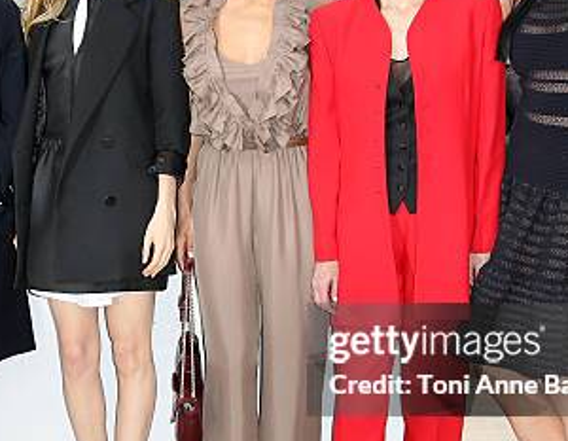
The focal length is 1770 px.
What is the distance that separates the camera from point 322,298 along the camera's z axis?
13.9ft

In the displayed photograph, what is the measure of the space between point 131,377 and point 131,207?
46 cm

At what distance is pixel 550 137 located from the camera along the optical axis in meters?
4.02

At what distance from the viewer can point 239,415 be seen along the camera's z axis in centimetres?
441

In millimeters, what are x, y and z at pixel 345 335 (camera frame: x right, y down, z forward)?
(147, 276, 4240)

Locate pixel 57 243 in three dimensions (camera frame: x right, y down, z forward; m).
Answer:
(-0.56, 0.06, 4.34)

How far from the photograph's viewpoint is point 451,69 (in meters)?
4.07

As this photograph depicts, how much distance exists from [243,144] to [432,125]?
0.51 metres

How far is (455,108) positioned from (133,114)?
2.67 feet

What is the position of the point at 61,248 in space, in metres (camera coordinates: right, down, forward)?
(-0.55, 0.07, 4.34)

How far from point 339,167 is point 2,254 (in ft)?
3.00

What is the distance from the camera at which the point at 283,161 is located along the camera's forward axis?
4344 millimetres

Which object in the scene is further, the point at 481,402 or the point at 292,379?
the point at 481,402

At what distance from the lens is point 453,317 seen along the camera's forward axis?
4.15 metres

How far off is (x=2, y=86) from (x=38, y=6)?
0.23m

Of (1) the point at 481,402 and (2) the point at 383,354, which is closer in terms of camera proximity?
(2) the point at 383,354

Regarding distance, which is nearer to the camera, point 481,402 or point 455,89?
point 455,89

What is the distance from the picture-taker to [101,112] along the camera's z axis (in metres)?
4.33

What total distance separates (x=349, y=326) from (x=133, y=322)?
585 millimetres

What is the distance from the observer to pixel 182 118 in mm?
4347

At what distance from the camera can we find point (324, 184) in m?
4.18
